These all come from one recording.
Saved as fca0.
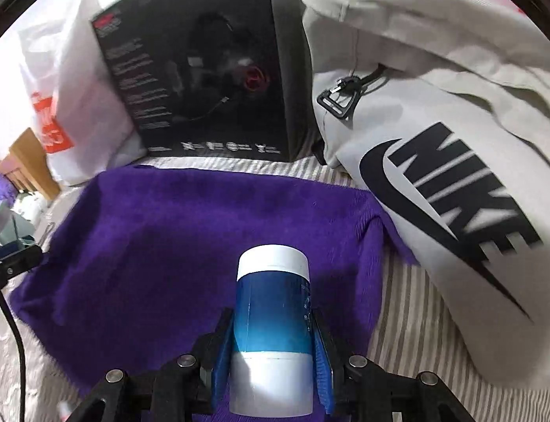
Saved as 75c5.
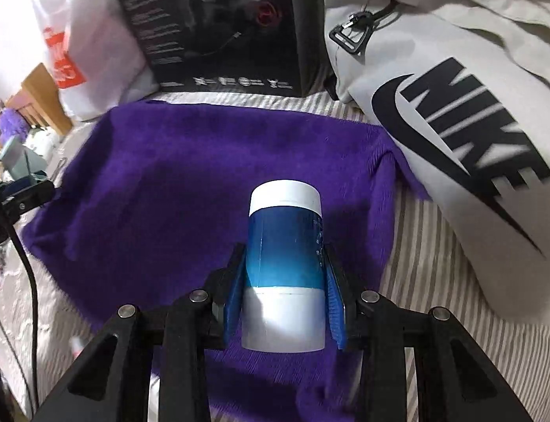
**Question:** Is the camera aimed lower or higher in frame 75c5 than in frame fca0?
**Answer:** lower

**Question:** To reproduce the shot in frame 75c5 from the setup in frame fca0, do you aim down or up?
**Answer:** down

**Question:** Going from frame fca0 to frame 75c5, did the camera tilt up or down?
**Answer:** down

